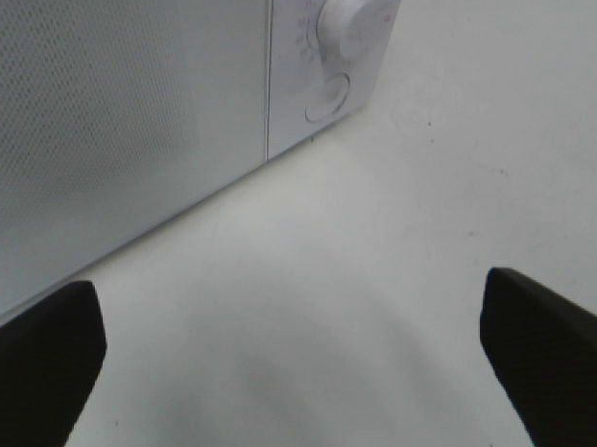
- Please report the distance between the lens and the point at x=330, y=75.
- 0.275 m
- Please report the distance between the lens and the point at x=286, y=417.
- 0.241 m
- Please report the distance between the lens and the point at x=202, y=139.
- 0.245 m
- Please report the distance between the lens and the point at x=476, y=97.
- 0.364 m
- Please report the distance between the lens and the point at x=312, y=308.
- 0.270 m
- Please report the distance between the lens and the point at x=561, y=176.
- 0.330 m
